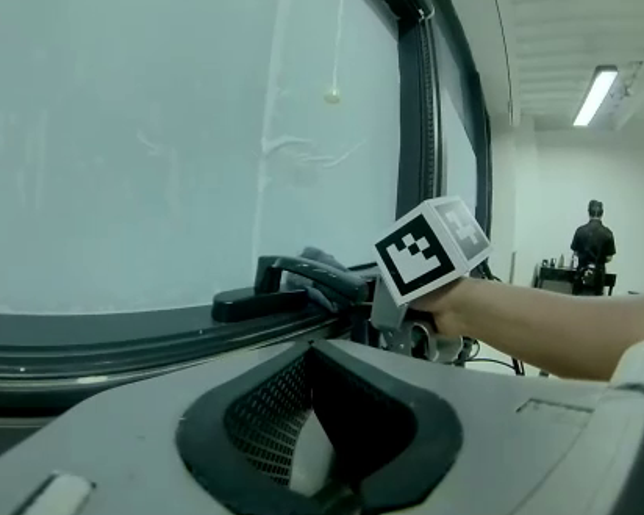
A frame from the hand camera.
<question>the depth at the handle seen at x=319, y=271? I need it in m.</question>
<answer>0.213 m</answer>
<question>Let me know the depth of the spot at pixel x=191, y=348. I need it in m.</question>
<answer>0.167 m</answer>
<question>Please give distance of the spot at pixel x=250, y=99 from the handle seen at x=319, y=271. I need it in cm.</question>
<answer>21.0 cm</answer>
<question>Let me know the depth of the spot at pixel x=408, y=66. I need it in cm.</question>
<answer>46.7 cm</answer>
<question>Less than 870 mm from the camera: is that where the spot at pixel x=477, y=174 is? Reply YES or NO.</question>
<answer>NO</answer>
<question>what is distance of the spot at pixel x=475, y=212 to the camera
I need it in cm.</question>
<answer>179.1 cm</answer>
